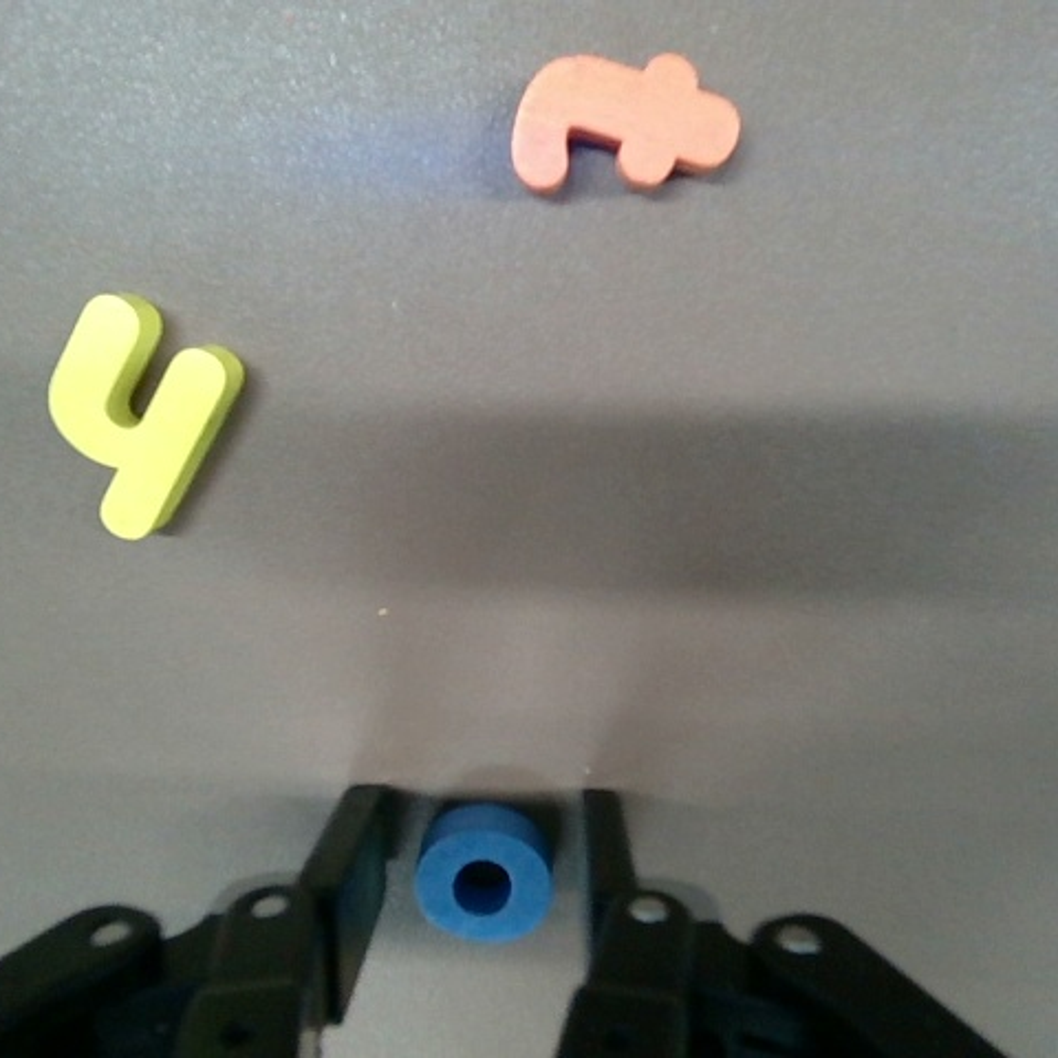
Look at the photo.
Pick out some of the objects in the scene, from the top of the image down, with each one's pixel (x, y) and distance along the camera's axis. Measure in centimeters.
- orange animal figure: [657, 117], 11.7 cm
- yellow number four: [157, 455], 13.1 cm

